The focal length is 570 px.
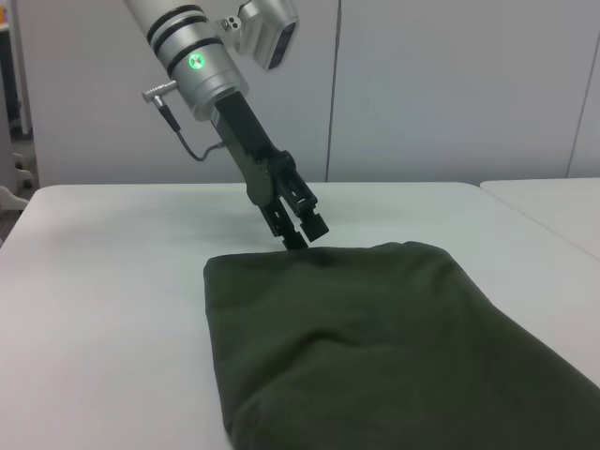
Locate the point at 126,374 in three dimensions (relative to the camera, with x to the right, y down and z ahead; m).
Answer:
(-0.117, 0.097, 0.374)

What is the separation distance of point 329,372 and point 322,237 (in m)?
0.25

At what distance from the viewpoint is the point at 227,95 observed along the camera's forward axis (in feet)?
1.71

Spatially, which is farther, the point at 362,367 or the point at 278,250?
the point at 278,250

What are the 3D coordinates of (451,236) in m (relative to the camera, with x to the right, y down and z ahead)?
(0.162, 0.011, 0.632)

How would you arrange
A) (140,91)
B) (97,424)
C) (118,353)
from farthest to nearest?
(140,91), (118,353), (97,424)

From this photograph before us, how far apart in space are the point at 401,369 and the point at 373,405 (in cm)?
3.9

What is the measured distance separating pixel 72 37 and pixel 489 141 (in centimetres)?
60.6

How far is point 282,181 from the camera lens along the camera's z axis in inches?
19.96

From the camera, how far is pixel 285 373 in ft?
1.19

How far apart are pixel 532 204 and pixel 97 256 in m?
0.54

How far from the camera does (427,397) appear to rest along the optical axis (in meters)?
0.36

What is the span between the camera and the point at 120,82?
2.443 ft

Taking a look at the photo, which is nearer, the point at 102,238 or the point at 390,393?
the point at 390,393

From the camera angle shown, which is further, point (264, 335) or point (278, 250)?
point (278, 250)

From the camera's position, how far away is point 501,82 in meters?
0.85

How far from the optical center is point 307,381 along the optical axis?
0.35m

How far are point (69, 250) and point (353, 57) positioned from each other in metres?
0.47

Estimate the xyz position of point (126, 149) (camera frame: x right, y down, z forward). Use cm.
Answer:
(-24.5, -10.6, 78.0)

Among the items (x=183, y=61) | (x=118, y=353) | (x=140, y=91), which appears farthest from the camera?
(x=140, y=91)

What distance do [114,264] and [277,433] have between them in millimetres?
281

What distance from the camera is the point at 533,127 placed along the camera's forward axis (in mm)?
883

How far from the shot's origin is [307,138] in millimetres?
830
